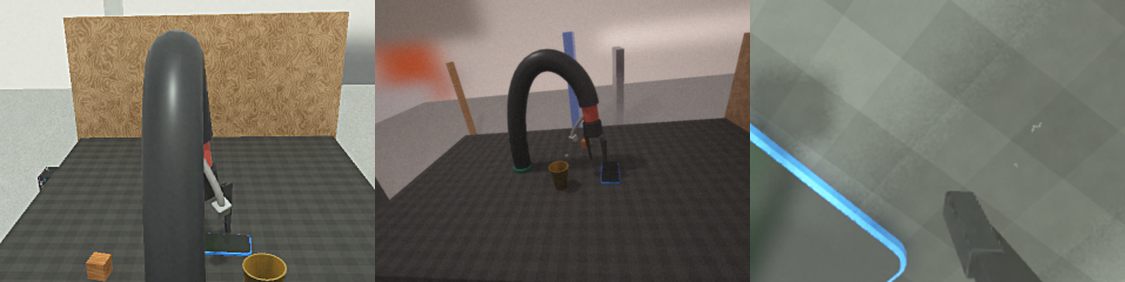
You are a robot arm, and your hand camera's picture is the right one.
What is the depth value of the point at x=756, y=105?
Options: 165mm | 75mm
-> 165mm
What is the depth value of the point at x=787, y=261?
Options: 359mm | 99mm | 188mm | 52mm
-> 188mm
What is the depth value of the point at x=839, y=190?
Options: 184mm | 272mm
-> 184mm
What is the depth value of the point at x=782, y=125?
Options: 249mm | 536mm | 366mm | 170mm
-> 170mm
